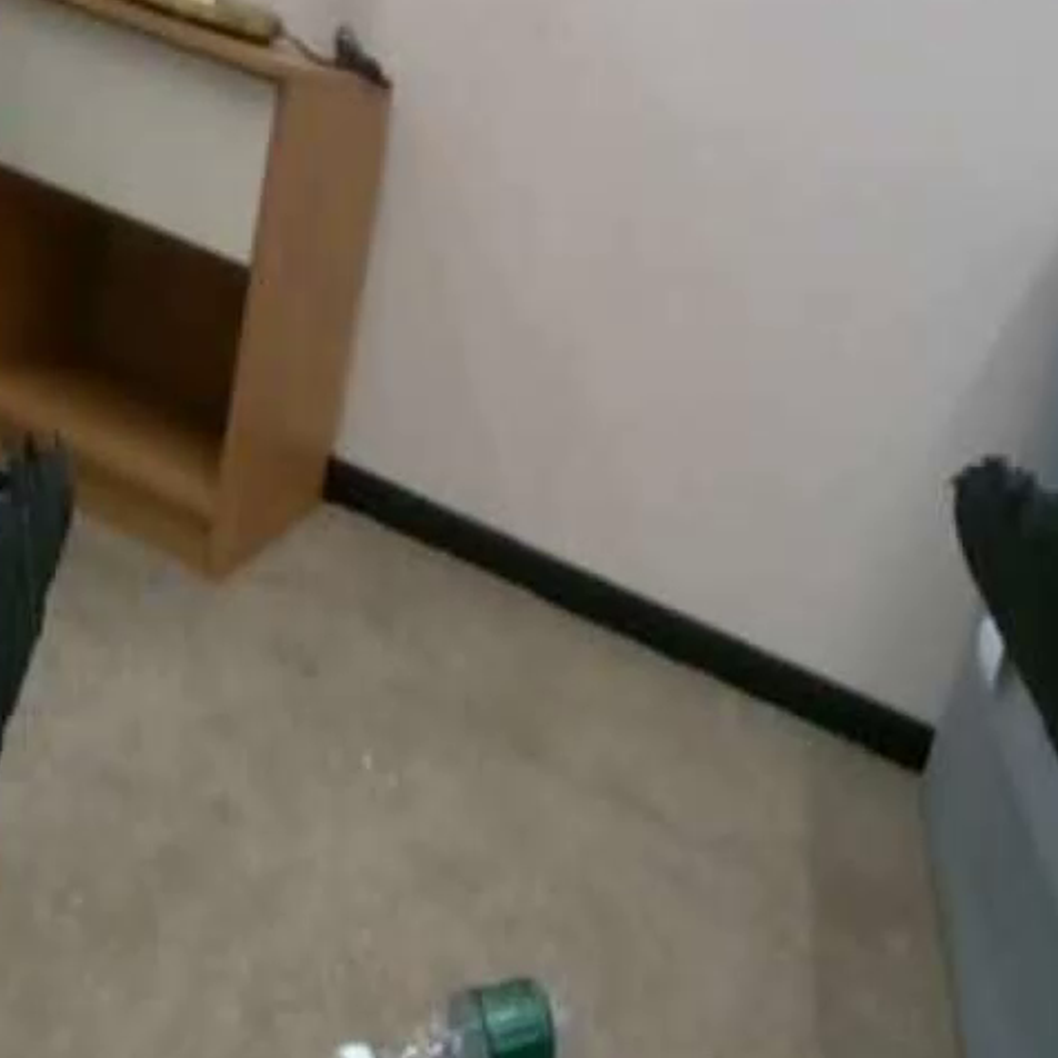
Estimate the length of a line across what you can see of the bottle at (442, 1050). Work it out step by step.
Real span ≈ 15.3 cm
Opposite edges: (334, 1050), (559, 1050)
Apparent span = 559 - 334 = 225 px
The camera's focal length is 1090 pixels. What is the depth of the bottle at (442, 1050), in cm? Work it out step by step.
Depth = focal length * real span / apparent span = 1090 * 15.3 / 225 = 74.1 cm
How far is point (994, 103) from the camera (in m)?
1.217
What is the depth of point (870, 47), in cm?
124.9
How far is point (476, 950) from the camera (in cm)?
86.1
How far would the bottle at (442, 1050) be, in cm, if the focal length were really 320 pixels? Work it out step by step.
Depth = focal length * real span / apparent span = 320 * 15.3 / 225 = 21.8 cm
